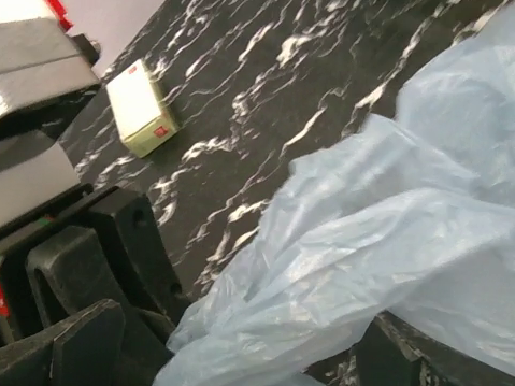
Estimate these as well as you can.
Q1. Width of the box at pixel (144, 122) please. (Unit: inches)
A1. Just about 2.5 in.

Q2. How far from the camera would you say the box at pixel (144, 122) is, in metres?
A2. About 0.508 m.

